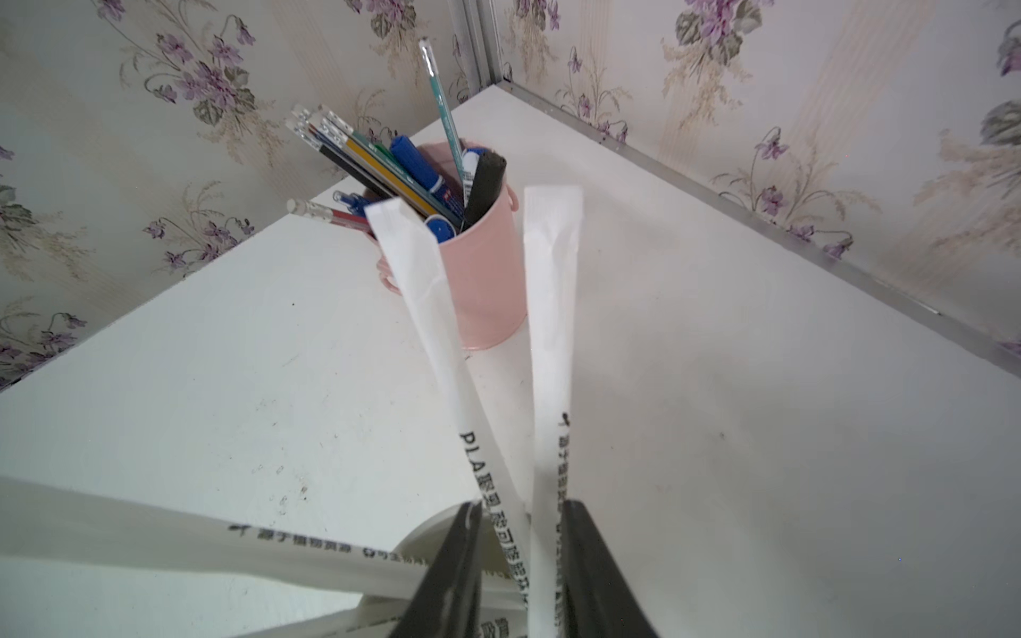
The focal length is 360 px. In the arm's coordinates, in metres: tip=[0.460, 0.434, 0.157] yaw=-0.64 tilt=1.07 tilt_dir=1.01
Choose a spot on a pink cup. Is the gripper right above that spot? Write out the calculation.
Pink cup: pixel (480, 276)
Where the gripper would land: (529, 532)
Gap right in the picture: about -0.032 m
Gap up in the picture: about 0.136 m
Picture right, in the arm's axes = (cos(yaw), sin(yaw)) = (cos(-0.64), sin(-0.64)) = (0.802, -0.597)
Picture up, in the arm's axes = (-sin(yaw), cos(yaw)) = (0.597, 0.802)
Move = gap right * picture right + gap up * picture up = -0.032 * (0.802, -0.597) + 0.136 * (0.597, 0.802) = (0.056, 0.128) m
Target = tip + move = (0.460, 0.434) + (0.056, 0.128) = (0.516, 0.562) m
Distance to move = sqrt(0.056^2 + 0.128^2) = 0.140 m
Lined up (within 0.02 m)? 0.140 >= 0.02, so no
